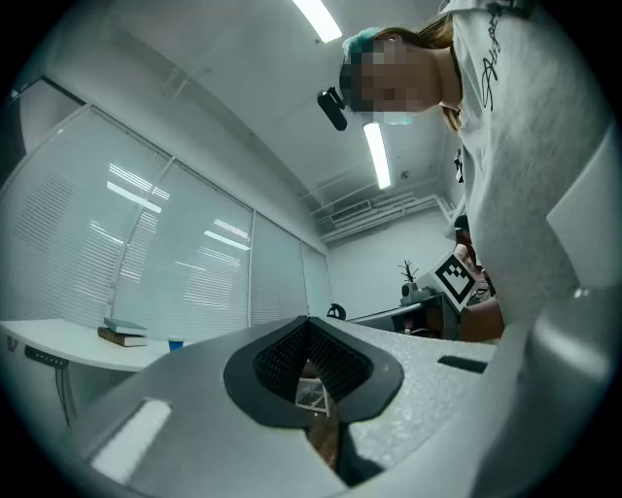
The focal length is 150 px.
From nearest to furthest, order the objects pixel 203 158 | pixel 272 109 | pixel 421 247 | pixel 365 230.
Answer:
pixel 203 158
pixel 272 109
pixel 421 247
pixel 365 230

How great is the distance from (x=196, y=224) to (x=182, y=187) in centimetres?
38.5

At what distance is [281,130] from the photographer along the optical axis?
1871 millimetres

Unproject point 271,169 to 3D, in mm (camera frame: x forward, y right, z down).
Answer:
(2566, -720, -1398)

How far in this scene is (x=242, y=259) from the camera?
1447 mm

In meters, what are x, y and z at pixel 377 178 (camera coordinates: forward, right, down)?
(2.172, 1.110, -1.067)

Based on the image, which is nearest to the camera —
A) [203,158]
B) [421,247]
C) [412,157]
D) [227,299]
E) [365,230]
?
[227,299]

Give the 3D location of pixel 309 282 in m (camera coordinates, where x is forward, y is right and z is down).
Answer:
(2.482, -0.004, 0.673)

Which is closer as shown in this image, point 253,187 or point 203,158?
point 203,158

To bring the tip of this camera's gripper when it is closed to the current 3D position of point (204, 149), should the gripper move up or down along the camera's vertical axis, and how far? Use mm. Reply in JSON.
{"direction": "up", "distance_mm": 1149}

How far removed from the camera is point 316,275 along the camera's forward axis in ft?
9.195

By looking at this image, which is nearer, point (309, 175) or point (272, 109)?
point (272, 109)

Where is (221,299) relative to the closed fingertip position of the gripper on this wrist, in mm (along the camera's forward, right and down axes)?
(982, -757, 417)

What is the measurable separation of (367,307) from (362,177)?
2.743 metres

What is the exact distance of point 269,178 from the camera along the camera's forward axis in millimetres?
2424

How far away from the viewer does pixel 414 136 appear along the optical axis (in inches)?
76.18

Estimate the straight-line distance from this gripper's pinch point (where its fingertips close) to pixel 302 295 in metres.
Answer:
2.188

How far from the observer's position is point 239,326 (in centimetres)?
113.6

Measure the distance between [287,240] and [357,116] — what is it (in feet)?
7.322

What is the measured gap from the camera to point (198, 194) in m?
1.188

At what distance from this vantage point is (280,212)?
2398 millimetres

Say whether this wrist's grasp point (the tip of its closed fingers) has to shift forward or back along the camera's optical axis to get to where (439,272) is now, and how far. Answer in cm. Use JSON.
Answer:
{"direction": "forward", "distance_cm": 4.2}

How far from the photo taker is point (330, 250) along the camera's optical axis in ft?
12.621

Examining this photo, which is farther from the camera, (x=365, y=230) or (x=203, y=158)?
(x=365, y=230)

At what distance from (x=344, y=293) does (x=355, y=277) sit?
1.416ft

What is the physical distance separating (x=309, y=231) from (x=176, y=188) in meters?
2.511

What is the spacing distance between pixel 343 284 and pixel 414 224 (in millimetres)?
2212
